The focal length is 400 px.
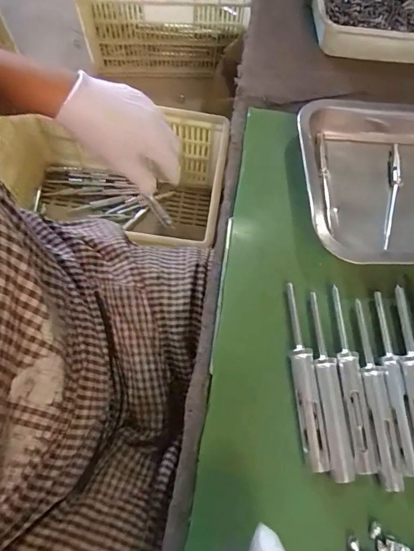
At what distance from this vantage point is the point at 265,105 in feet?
1.43

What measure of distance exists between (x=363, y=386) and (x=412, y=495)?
0.280ft

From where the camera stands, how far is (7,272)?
0.25 m

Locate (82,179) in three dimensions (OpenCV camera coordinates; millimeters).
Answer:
(-305, -244, 1016)

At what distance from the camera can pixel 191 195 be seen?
1015 millimetres

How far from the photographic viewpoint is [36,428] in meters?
0.31

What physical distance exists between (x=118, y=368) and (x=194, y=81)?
95.3cm

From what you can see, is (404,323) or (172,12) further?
(172,12)

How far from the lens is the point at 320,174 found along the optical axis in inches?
15.38

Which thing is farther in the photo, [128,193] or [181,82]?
[181,82]

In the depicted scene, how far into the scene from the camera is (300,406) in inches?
12.30

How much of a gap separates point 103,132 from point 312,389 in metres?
0.31

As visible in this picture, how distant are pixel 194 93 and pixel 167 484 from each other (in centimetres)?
103.1

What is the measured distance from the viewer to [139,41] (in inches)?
41.59

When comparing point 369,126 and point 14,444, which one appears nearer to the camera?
point 14,444

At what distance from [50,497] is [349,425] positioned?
0.913ft

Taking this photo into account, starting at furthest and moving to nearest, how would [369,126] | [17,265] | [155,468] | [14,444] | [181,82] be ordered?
[181,82] → [155,468] → [369,126] → [14,444] → [17,265]

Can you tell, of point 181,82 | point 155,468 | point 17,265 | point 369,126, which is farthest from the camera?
point 181,82

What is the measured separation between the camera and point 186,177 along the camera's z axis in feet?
3.35

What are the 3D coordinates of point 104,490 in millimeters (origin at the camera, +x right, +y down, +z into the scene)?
(-102, 219, 434)

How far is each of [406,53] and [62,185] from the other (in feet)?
2.70

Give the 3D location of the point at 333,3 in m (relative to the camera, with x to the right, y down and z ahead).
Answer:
(0.158, -0.339, 0.457)

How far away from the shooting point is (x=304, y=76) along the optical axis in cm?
46.0
